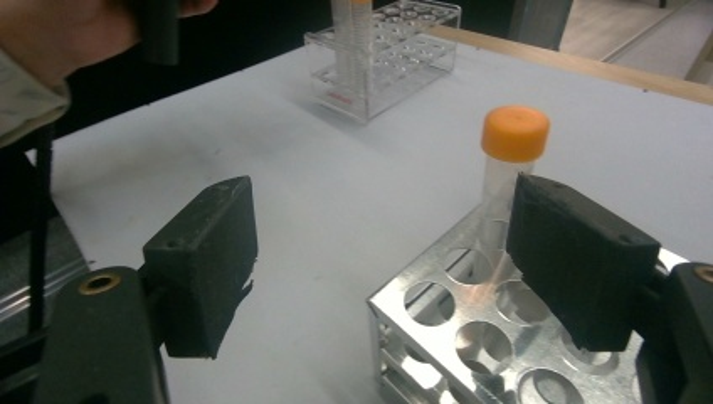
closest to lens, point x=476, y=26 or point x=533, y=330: Point x=533, y=330.
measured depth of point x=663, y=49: 2077 millimeters.
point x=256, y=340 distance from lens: 206 millimeters.
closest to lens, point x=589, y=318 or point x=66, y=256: Point x=589, y=318.
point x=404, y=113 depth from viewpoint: 375 millimeters.
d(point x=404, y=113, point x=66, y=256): 1252 millimeters.
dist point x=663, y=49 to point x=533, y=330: 2744 millimeters.
